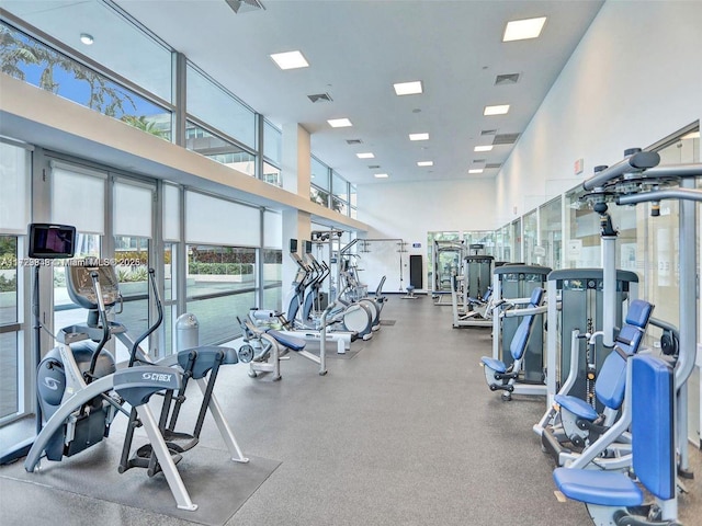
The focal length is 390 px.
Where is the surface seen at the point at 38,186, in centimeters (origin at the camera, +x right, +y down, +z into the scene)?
(-282, -69, 350)

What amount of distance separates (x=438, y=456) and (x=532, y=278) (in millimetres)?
2836

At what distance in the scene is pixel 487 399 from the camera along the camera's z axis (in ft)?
12.7

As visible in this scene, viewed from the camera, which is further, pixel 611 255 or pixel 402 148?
pixel 402 148

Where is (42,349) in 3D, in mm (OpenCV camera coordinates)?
(-2854, 796, 3580)

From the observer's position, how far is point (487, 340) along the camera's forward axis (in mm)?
6734

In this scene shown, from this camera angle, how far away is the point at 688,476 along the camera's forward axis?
7.68ft

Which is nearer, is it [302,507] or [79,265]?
[302,507]

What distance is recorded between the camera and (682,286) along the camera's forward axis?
175cm

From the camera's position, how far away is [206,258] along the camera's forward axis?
6.07 meters

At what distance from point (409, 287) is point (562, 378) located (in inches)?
409

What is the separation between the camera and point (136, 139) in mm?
3979

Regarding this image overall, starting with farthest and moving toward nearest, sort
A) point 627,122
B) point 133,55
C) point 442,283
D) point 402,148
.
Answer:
point 442,283, point 402,148, point 133,55, point 627,122

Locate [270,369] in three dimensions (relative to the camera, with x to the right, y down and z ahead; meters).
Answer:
(-0.96, 1.28, 4.62)

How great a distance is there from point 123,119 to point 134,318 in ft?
7.75

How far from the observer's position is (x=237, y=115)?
7074 millimetres

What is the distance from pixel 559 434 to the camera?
2.83 meters

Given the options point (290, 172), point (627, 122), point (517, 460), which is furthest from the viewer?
point (290, 172)

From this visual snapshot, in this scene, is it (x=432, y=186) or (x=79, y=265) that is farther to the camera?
(x=432, y=186)

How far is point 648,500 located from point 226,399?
3.40 m

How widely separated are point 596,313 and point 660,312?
1.96 ft

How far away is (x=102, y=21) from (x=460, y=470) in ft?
18.1

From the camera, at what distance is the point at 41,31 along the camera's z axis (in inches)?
139
